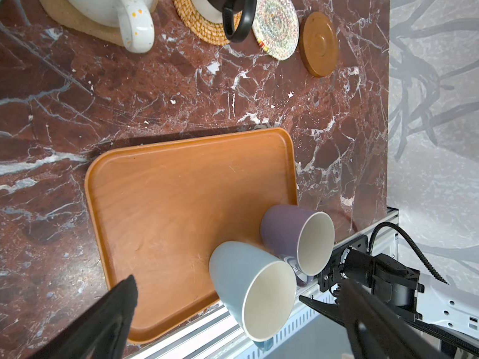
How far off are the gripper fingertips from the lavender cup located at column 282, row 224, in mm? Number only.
235

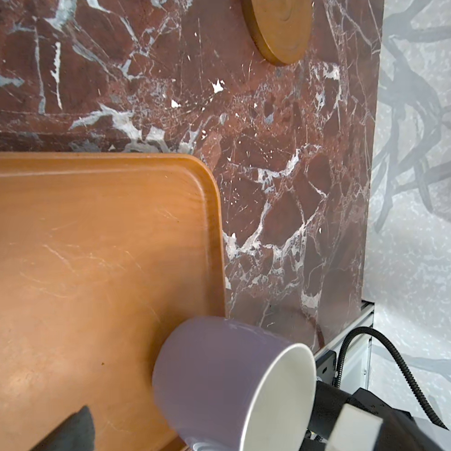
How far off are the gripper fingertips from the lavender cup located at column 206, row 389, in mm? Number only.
93

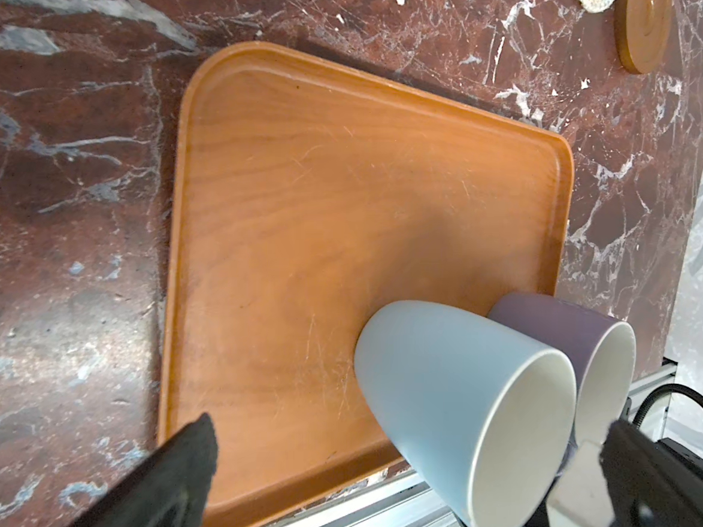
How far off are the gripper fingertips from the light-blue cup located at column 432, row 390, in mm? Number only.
108

